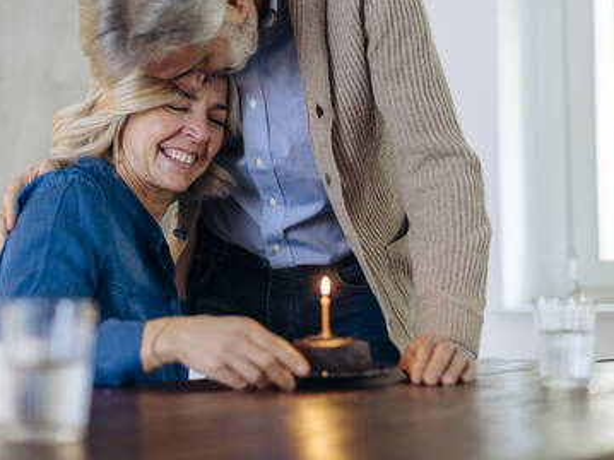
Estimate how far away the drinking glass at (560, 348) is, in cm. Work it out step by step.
Edge pixels: (563, 296), (567, 389)
Real size ≈ 11.0 cm
Size in the image = sqrt((567 - 563)^2 + (389 - 296)^2) = 93 px
Focal length ≈ 910 px
Distance from the camera = focal length * real size / size in the image = 910 * 11.0 / 93 = 107.6 cm
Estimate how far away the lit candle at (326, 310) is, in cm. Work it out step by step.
Edge pixels: (325, 275), (325, 338)
Real size ≈ 7.8 cm
Size in the image = 338 - 275 = 63 px
Distance from the camera = focal length * real size / size in the image = 910 * 7.8 / 63 = 112.7 cm
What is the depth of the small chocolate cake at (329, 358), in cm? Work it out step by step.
Edge pixels: (296, 348), (371, 352)
Real size ≈ 9.2 cm
Size in the image = sqrt((371 - 296)^2 + (352 - 348)^2) = 75 px
Distance from the camera = focal length * real size / size in the image = 910 * 9.2 / 75 = 111.6 cm
